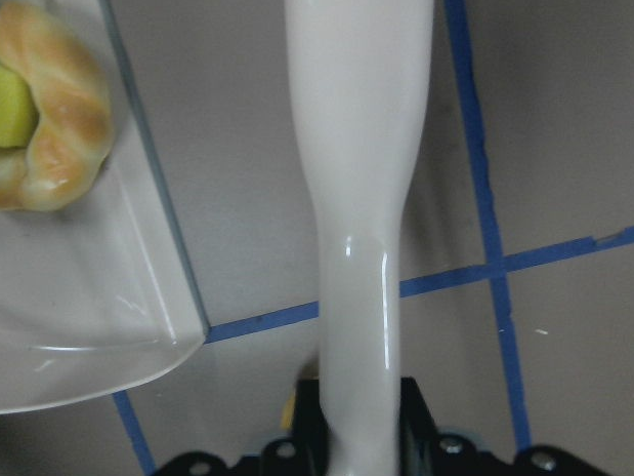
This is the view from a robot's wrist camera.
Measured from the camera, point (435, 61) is 24.1cm away.
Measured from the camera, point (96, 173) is 23.9cm away.
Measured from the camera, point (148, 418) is 30.2cm away.
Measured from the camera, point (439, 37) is 23.8cm away.
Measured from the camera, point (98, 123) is 22.4cm away.
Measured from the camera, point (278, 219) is 26.5cm away.
